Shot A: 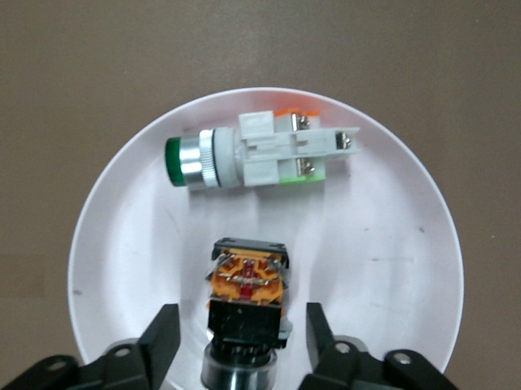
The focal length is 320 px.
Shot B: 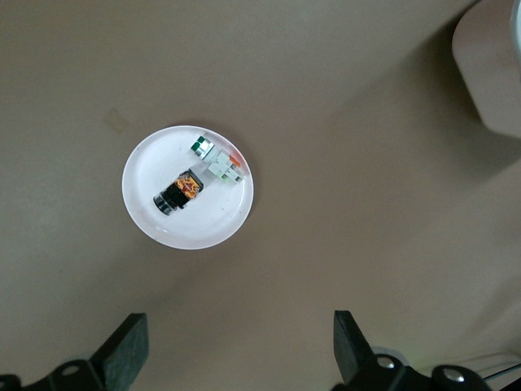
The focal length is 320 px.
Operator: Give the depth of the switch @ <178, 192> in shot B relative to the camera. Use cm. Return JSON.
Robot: {"result_cm": 44.5}
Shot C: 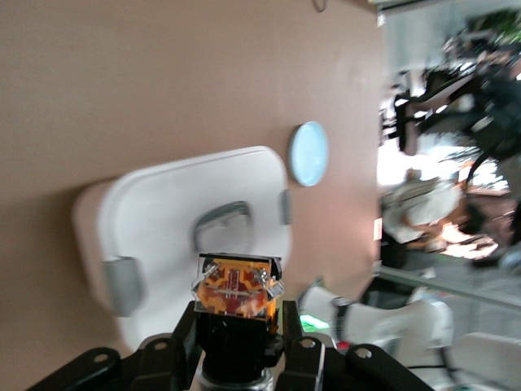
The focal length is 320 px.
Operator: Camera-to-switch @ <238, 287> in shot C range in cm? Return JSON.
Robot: {"result_cm": 13.5}
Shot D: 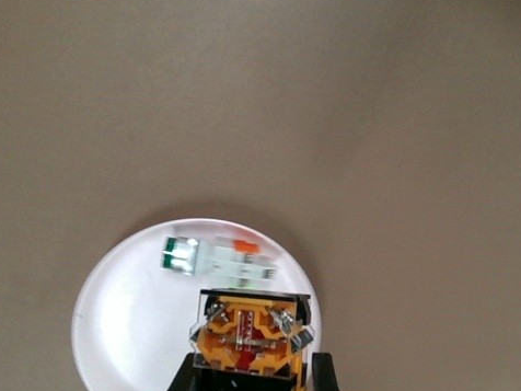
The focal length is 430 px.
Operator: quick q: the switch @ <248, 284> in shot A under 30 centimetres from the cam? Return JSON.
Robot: {"result": true}
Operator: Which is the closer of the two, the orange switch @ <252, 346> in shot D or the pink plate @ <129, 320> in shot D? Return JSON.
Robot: {"result": "orange switch"}
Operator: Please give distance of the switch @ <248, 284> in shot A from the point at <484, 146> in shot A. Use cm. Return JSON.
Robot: {"result_cm": 14.0}
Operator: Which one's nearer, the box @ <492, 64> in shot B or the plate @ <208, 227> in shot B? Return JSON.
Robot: {"result": "box"}
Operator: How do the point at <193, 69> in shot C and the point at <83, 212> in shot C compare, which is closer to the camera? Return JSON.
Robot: {"result": "point at <83, 212> in shot C"}
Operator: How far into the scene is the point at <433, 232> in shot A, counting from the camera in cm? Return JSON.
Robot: {"result_cm": 15.4}
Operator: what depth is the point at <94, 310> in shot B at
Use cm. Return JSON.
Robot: {"result_cm": 51.5}
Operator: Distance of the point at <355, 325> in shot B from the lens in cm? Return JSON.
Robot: {"result_cm": 13.2}
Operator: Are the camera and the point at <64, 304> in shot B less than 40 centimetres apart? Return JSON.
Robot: {"result": false}
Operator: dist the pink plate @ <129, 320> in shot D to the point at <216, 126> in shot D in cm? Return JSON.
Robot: {"result_cm": 16.7}
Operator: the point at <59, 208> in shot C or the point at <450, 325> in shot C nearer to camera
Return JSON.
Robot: {"result": "point at <59, 208> in shot C"}
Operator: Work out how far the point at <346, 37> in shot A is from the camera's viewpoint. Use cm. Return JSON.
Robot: {"result_cm": 16.5}
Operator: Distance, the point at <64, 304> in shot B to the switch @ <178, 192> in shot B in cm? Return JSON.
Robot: {"result_cm": 27.8}
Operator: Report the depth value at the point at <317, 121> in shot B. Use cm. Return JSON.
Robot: {"result_cm": 46.3}
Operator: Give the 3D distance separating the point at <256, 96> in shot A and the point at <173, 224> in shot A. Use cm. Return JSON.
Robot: {"result_cm": 7.8}
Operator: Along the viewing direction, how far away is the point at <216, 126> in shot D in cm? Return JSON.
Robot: {"result_cm": 33.0}
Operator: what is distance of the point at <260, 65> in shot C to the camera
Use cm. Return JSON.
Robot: {"result_cm": 72.7}
